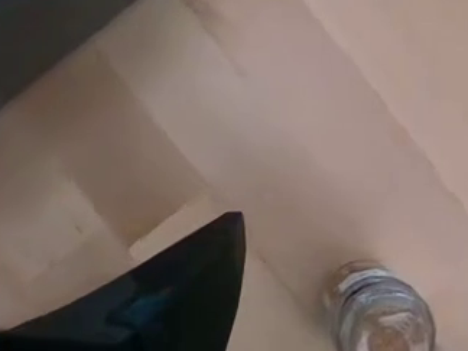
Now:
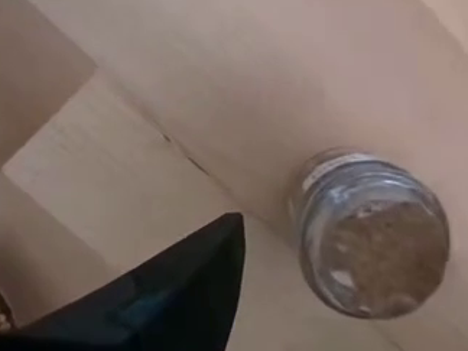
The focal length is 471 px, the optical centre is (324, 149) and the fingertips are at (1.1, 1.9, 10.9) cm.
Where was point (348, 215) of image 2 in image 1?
[370, 314]
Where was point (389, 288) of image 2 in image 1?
out of view
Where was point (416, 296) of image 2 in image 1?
out of view
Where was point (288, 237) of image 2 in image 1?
[326, 325]
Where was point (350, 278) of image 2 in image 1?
out of view
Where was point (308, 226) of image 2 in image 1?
[342, 320]
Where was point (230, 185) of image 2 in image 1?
[286, 281]
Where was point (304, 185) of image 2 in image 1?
[339, 287]
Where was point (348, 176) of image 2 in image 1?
[372, 287]
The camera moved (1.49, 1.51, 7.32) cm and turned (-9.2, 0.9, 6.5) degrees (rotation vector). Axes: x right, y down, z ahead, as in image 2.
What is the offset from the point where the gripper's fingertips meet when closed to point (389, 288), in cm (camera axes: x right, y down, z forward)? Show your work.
Match in image 1: out of view, so can't triangulate
Estimated depth ≈ 11.7 cm
Right of the camera = (x − centre x) × depth ÷ focal length = (389 − 324) × 11.7 ÷ 471 = 1.6 cm
Down from the camera = (y − centre y) × depth ÷ focal length = (288 − 149) × 11.7 ÷ 471 = 3.5 cm
From the fingertips = (right, down, depth) − fingertips = (1.6, 3.5, 11.7) − (1.1, 1.9, 10.9) = (0.5, 1.6, 0.8) cm
Would the fingertips close on that exact spot? maybe
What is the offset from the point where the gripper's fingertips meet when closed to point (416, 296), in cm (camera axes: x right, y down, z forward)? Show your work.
Match in image 1: out of view, so can't triangulate
Estimated depth ≈ 11.9 cm
Right of the camera = (x − centre x) × depth ÷ focal length = (416 − 324) × 11.9 ÷ 471 = 2.3 cm
Down from the camera = (y − centre y) × depth ÷ focal length = (296 − 149) × 11.9 ÷ 471 = 3.7 cm
From the fingertips = (right, down, depth) − fingertips = (2.3, 3.7, 11.9) − (1.1, 1.9, 10.9) = (1.2, 1.8, 1.0) cm
Would the fingertips close on that exact spot? no
